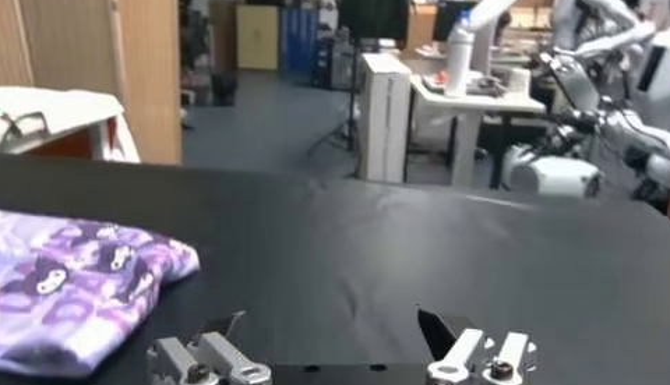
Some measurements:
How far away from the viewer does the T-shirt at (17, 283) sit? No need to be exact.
14 inches
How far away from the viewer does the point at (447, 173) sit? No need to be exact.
128 inches
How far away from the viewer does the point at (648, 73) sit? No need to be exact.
68 inches
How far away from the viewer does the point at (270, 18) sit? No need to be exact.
294 inches
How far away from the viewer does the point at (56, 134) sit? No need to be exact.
42 inches
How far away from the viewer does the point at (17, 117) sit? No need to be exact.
39 inches
